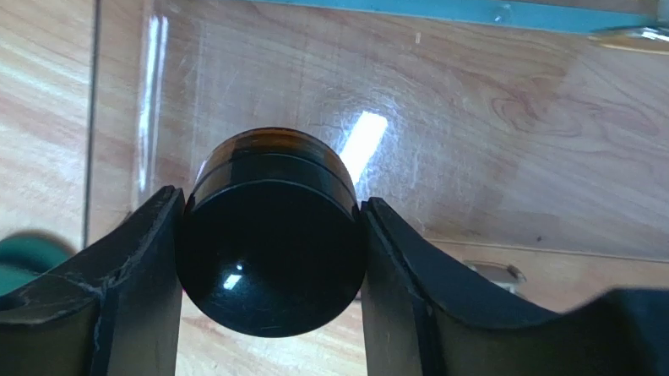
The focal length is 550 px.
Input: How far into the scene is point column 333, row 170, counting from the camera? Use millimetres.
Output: 141
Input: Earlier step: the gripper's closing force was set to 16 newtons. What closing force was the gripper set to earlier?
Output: 16 newtons
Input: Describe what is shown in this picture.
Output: A black gripper holds a dark, shiny round object over a clear container with a blue strip along one edge, on a wood-grain surface.
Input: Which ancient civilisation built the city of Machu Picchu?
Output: Machu Picchu was built by the Inca.
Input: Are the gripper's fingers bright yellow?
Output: No, the gripper's fingers are black.
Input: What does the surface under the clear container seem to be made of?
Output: It seems to be made of light-coloured wood or a wood-look material.
